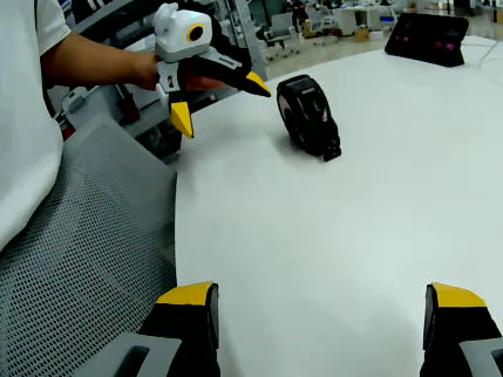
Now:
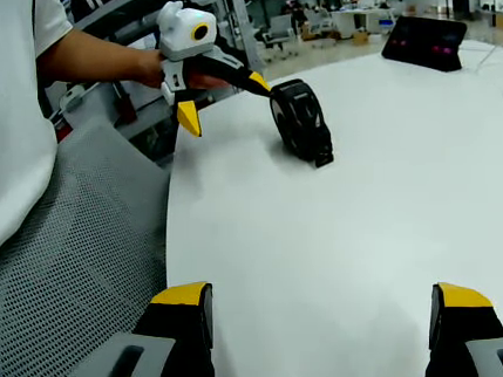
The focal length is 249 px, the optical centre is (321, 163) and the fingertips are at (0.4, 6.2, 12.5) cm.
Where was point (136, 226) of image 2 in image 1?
[144, 223]
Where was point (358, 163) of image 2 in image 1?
[363, 159]
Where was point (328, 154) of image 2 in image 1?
[335, 148]
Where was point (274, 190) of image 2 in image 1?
[280, 186]
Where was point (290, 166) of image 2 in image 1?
[298, 161]
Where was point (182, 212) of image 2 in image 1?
[189, 209]
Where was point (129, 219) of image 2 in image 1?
[136, 216]
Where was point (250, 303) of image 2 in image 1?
[257, 300]
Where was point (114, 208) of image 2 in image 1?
[120, 206]
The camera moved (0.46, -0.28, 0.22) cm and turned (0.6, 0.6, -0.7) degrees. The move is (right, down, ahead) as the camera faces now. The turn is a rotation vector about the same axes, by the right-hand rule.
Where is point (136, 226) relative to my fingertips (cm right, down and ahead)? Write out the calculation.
Same point in image 1: (144, 223)
Lens distortion: too large to triangulate
Estimated depth ≈ 22.1 cm
Right of the camera ≈ -21.2 cm
Down from the camera ≈ 7.2 cm
From the fingertips = (right, down, depth) - fingertips = (-21.2, 7.2, 22.1) - (0.4, 6.2, 12.5) = (-21.6, 1.0, 9.6) cm
Would the fingertips close on that exact spot? no
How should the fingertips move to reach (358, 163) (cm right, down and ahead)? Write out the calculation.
Same point in image 1: (363, 159)
Lens distortion: small
With the camera's turn undone = (363, 159) rotated by (-0.6, -0.6, 0.7) degrees = (360, 162)
Shift in x = 360 - 358 = 2 px, too small to triangulate
Estimated depth ≈ 27.8 cm
Right of the camera = (x - centre x) × depth / focal length = (358 - 321) × 27.8 / 249 = 4.1 cm
Down from the camera = (y - centre y) × depth / focal length = (163 - 163) × 27.8 / 249 = 0.0 cm
From the fingertips = (right, down, depth) - fingertips = (4.1, 0.0, 27.8) - (0.4, 6.2, 12.5) = (3.7, -6.2, 15.3) cm
Would the fingertips close on that exact spot? no
